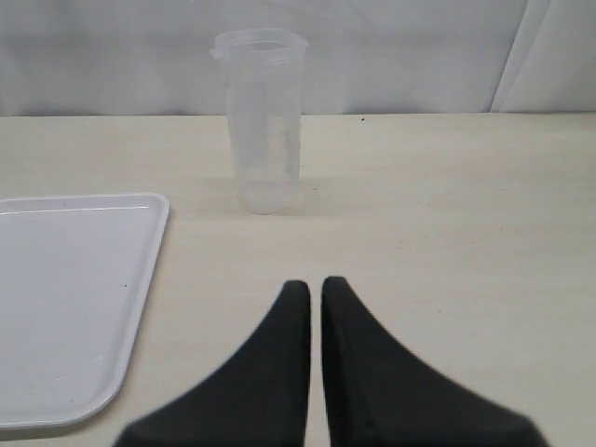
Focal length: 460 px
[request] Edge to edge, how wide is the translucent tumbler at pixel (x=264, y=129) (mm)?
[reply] About 72 mm, judging by the image.
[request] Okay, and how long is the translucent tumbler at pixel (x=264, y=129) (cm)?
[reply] 18.6 cm, roughly.
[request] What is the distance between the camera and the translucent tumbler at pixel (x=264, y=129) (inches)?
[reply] It's 17.3 in away.
